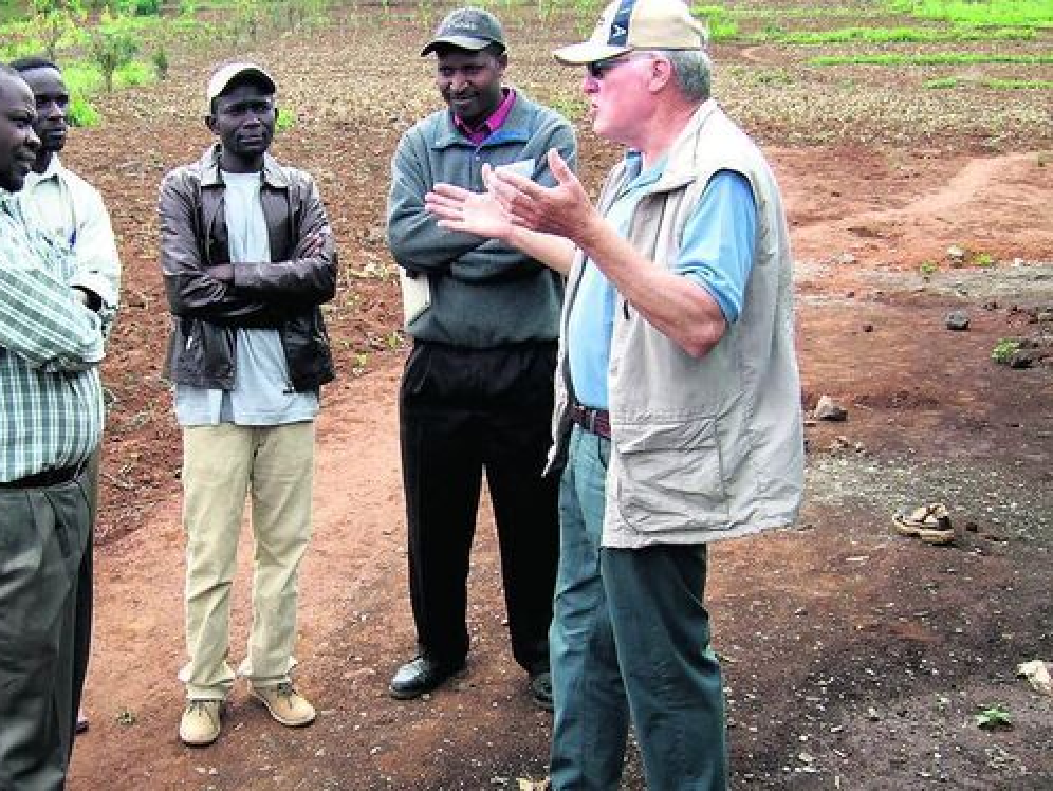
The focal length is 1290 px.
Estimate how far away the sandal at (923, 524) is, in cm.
513.7
